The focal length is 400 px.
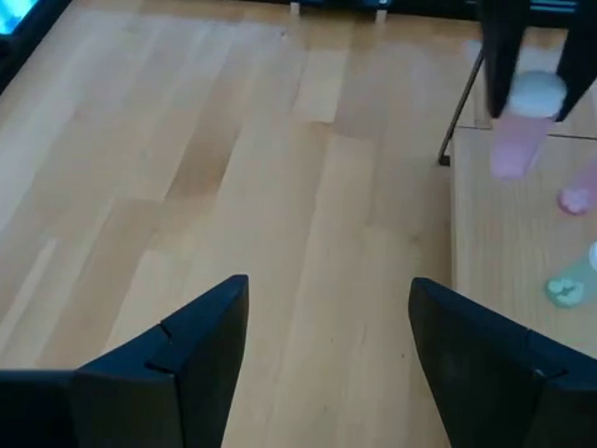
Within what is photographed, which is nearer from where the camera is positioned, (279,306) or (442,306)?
(442,306)

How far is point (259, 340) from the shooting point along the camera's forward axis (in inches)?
12.39

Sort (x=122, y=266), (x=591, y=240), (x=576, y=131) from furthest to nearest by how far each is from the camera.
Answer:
(x=576, y=131), (x=122, y=266), (x=591, y=240)

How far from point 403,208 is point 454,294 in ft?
0.926

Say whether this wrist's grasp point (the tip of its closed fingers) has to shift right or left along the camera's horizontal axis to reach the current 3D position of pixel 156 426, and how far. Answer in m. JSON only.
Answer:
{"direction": "left", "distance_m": 0.028}

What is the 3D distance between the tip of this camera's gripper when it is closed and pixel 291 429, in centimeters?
21.6

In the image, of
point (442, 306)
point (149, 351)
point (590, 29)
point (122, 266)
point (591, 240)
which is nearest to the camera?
point (149, 351)

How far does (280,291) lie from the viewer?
33.3 centimetres

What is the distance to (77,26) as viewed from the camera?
20.33 inches

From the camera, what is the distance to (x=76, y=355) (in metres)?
0.313

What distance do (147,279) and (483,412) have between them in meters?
0.316

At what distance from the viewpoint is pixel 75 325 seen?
325mm

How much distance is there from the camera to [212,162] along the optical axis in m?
0.400

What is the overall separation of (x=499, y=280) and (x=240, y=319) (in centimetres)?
24.6

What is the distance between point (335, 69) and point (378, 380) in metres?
0.334

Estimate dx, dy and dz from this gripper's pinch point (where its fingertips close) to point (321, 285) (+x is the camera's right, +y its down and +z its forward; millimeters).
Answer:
(10, 31, 225)

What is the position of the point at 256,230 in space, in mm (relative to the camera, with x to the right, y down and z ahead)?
(-38, 6, 362)

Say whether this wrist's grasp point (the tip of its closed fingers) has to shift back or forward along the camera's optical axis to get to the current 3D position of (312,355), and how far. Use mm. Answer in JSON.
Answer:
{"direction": "forward", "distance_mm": 198}

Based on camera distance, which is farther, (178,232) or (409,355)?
(178,232)

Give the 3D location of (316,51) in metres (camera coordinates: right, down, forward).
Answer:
(0.021, -0.203, 0.475)

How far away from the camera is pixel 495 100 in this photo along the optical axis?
7.78 inches

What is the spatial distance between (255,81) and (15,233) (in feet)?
0.941

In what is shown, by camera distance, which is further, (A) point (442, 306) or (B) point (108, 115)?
(B) point (108, 115)

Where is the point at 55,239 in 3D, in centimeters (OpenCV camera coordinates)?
(-22.4, 1.4, 36.5)

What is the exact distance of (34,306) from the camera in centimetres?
33.4

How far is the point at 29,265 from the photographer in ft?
1.158

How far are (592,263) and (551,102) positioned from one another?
100 mm
